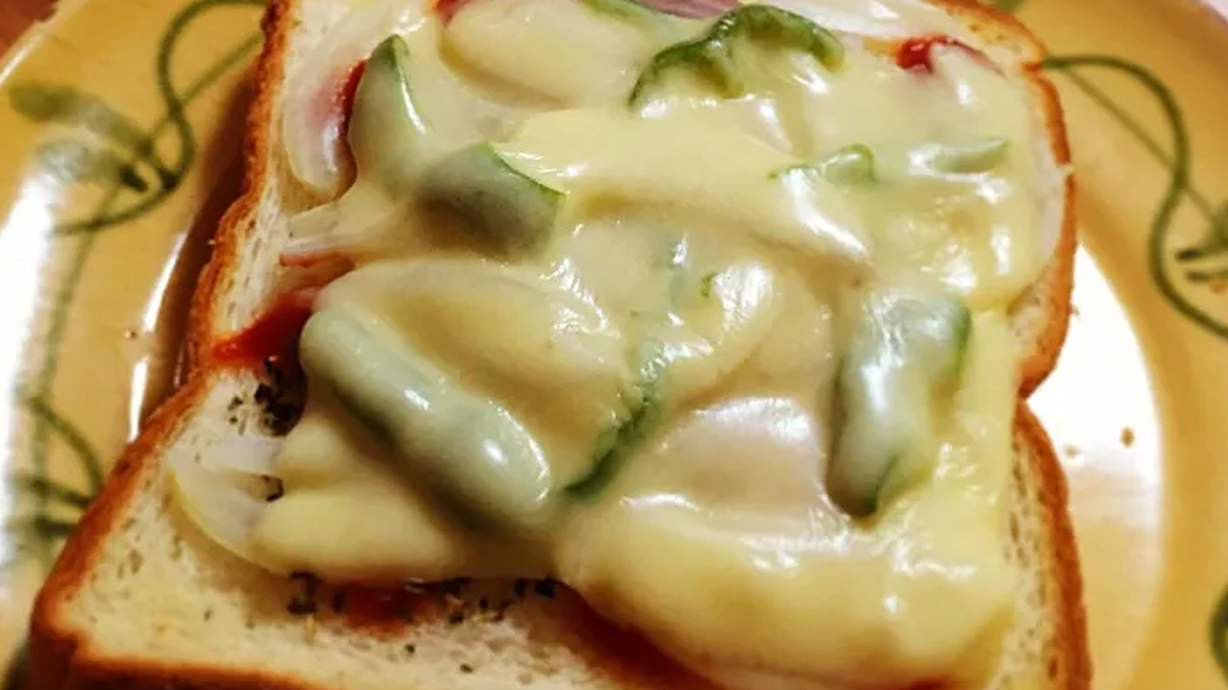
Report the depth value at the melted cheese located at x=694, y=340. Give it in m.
0.296 metres
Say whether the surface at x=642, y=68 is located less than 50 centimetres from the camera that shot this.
Yep
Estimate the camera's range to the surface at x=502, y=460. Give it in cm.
28.8 centimetres
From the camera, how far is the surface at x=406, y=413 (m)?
0.289 metres
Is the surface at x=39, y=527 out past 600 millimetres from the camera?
Nope
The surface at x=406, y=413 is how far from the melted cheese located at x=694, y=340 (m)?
0.037 metres
